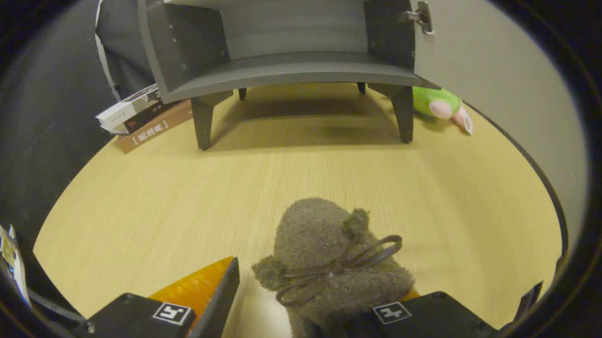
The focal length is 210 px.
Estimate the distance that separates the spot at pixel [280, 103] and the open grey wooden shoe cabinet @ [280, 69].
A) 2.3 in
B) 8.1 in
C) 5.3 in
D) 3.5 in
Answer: B)
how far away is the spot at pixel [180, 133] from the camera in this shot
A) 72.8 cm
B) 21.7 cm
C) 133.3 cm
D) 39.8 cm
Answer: D)
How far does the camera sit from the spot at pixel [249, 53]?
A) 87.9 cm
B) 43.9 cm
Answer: B)
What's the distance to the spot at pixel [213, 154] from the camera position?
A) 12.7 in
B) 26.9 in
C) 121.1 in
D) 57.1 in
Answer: A)
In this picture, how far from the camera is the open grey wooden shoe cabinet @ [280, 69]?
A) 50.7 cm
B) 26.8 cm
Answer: B)
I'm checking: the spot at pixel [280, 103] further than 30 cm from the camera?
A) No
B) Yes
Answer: B)
